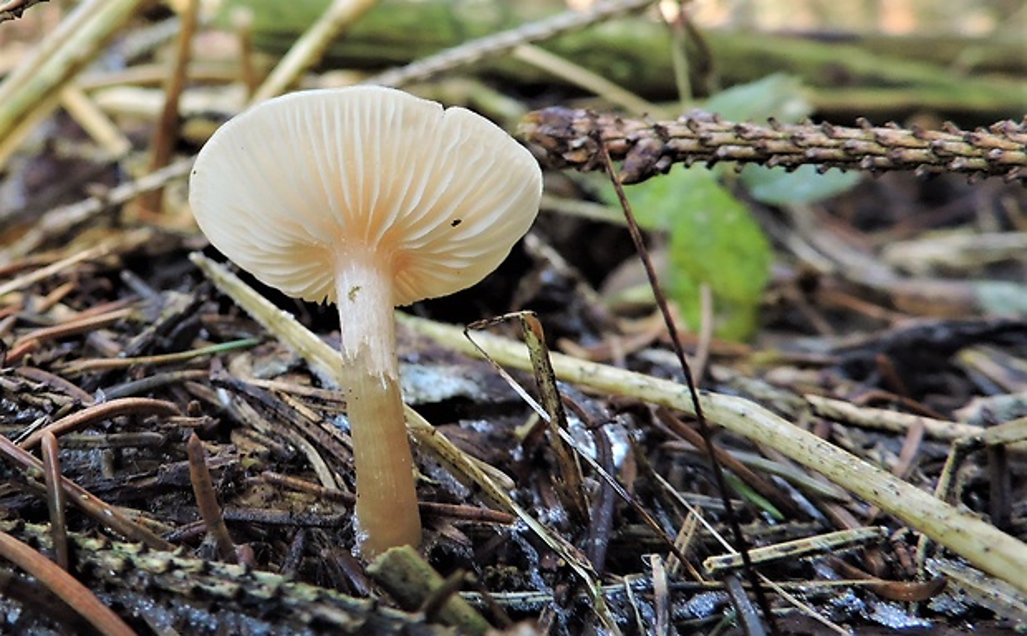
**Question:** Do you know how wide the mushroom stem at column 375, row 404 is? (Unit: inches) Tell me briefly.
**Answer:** To fit around the mushroom stem at column 375, row 404, the fingers should spread 0.2 inches.

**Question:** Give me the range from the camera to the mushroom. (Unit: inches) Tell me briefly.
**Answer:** From where the picture was taken, the mushroom is about 4.3 inches away.

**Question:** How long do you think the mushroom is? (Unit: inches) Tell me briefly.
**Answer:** At its longest, the mushroom measures roughly 1.9 inches.

